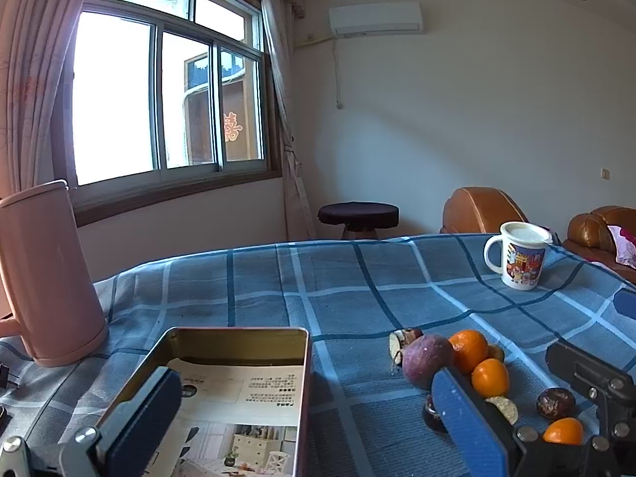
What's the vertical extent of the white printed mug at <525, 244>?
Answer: 0.090 m
